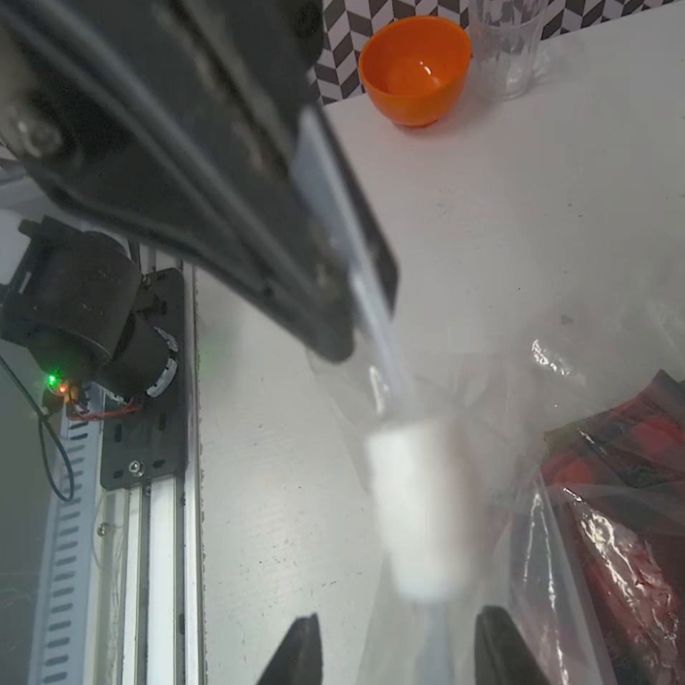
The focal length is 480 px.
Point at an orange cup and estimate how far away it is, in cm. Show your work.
Location: (415, 56)
Opposite edges: (398, 124), (427, 15)
Apparent span = √((427 − 398)² + (124 − 15)²) = 113 px
Physical span ≈ 11.2 cm
Depth = focal length × physical span / apparent span = 480 × 11.2 / 113 = 47.6 cm
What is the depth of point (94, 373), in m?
0.35
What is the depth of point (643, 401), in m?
0.36
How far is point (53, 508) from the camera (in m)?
0.40
